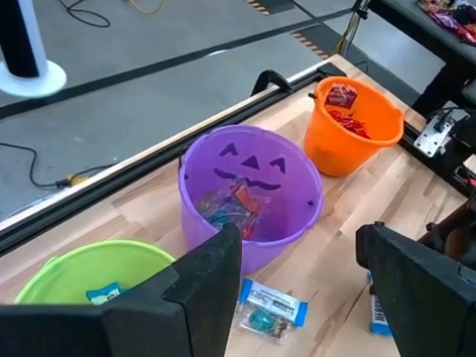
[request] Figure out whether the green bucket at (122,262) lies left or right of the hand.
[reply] left
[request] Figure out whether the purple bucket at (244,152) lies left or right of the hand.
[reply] left
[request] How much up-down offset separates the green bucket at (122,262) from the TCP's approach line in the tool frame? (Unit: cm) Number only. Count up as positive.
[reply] -13.4
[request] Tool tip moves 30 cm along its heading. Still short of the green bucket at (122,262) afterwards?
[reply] no
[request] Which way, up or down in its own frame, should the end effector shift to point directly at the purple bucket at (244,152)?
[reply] down
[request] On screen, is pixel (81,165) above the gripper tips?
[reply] yes
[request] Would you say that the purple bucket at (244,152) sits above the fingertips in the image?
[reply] yes
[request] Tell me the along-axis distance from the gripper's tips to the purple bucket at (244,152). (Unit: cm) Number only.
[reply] 35.2
